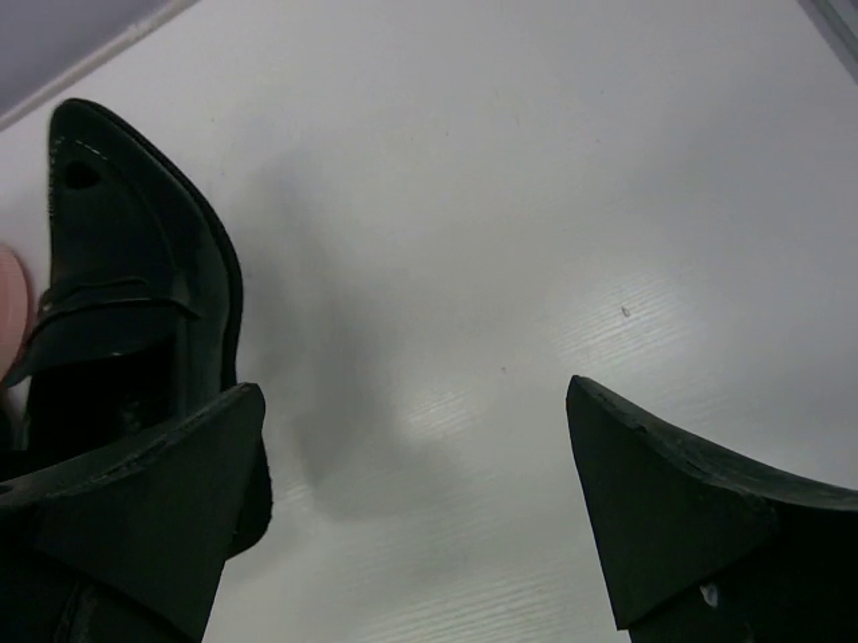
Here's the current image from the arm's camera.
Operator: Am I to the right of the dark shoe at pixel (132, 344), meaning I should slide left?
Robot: yes
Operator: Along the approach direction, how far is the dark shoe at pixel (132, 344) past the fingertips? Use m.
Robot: In the gripper's forward direction, the gap from the tips to the dark shoe at pixel (132, 344) measures 0.078 m.
